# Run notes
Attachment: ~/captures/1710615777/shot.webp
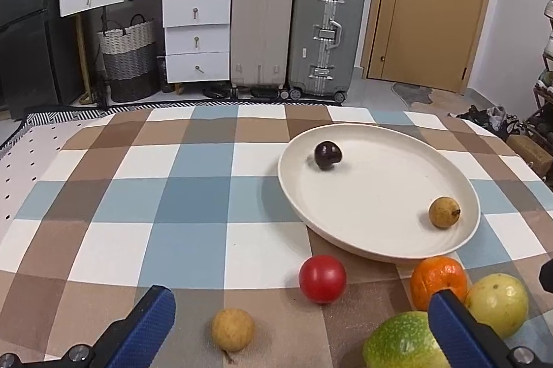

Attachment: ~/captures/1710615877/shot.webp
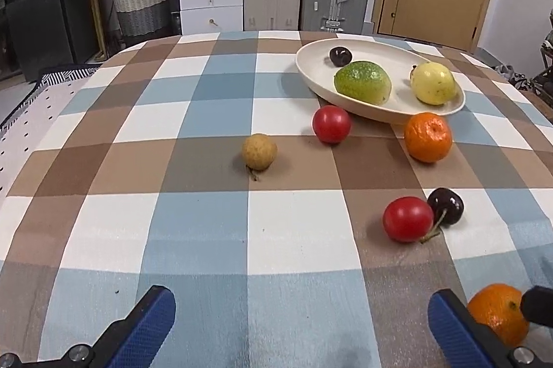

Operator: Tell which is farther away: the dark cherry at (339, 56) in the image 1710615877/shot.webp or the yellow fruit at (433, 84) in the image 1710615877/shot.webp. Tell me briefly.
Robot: The farther one is the dark cherry.
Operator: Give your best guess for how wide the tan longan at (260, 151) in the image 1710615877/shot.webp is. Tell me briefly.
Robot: About 2.7 centimeters across.
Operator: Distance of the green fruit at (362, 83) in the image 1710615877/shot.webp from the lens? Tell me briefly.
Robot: Somewhere near 24.7 centimeters.
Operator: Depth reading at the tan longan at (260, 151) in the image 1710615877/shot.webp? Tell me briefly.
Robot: 20.5 centimeters.
